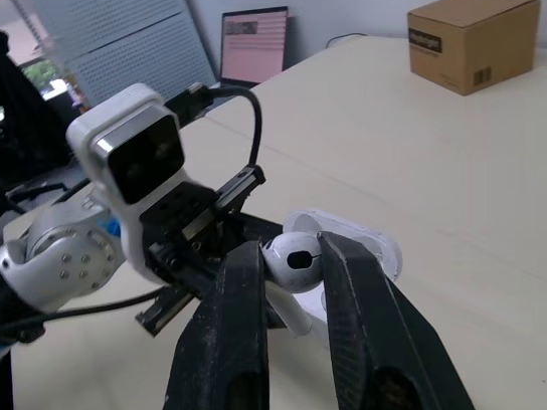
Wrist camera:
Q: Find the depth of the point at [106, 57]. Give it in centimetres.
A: I'd estimate 128.1 centimetres.
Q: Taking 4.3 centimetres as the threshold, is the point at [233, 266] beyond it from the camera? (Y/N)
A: Y
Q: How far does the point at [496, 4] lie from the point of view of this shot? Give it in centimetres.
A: Maybe 49.6 centimetres.
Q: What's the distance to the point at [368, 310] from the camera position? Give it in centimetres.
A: Close to 6.8 centimetres.
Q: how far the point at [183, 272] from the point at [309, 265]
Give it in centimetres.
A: Roughly 11.4 centimetres in a straight line.
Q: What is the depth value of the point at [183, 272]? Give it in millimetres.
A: I'd say 195 millimetres.
